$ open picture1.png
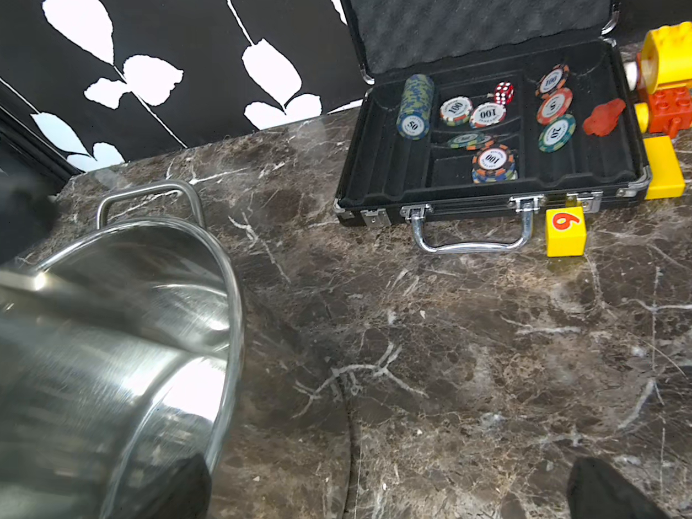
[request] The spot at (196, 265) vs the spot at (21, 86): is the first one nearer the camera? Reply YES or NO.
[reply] YES
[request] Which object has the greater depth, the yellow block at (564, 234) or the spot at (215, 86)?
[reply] The spot at (215, 86)
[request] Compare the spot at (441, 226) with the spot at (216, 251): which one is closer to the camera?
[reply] The spot at (216, 251)
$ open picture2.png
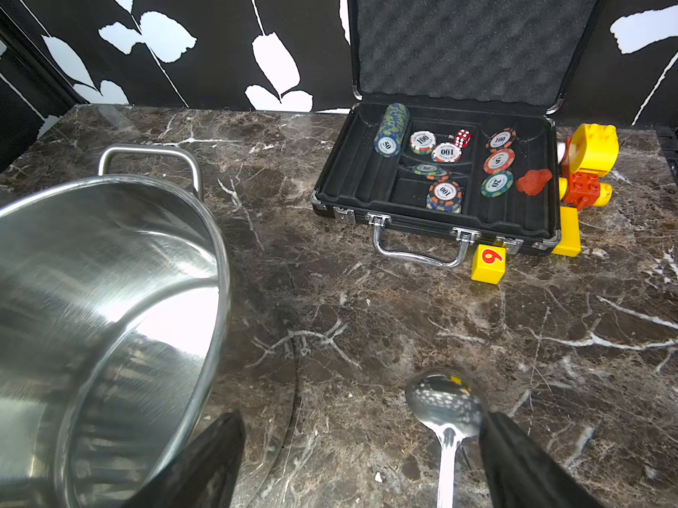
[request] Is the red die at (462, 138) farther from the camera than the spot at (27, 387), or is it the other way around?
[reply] The red die at (462, 138)
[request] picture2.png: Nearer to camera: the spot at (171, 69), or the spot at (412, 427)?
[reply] The spot at (412, 427)
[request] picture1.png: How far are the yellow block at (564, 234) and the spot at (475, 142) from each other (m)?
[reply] 0.137 meters
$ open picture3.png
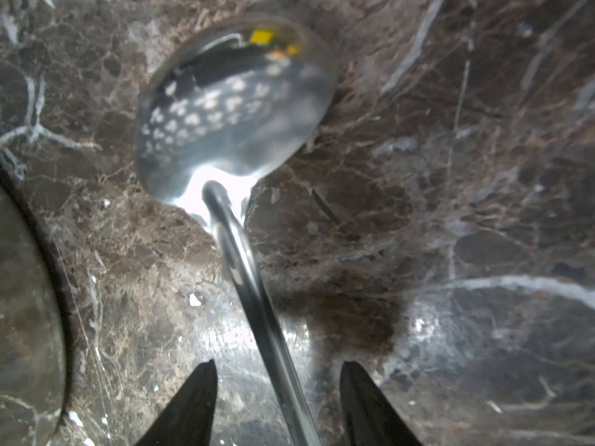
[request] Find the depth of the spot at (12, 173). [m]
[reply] 0.132 meters
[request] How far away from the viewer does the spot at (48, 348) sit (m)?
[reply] 0.126 meters
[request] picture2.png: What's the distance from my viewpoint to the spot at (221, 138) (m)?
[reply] 0.519 meters
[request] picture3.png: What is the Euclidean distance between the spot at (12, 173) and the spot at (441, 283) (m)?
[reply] 0.228 meters
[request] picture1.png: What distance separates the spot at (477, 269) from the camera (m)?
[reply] 0.327 meters
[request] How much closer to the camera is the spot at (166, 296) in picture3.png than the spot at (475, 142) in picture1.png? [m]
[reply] 0.245 meters
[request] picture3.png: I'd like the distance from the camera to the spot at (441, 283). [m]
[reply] 0.097 meters
